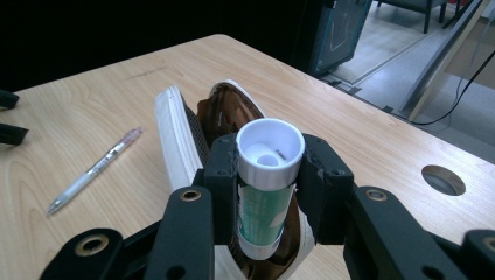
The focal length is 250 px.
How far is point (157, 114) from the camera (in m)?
0.247
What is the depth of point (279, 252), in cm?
16.9
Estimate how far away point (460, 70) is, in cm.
121.7
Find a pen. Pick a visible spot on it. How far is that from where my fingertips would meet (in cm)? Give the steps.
Where the fingertips would meet: pixel (266, 154), depth: about 11.2 cm
Pen: pixel (133, 134), depth: about 34.3 cm
Ahead = object depth - fingertip depth = 34.3 - 11.2 = 23.1 cm
Right of the fingertips: about -16.2 cm
Down from the fingertips: about -1.3 cm
Straight-line distance = sqrt(ahead^2 + right^2 + down^2) = sqrt(23.1^2 + (-16.2)^2 + (-1.3)^2) = 28.2 cm
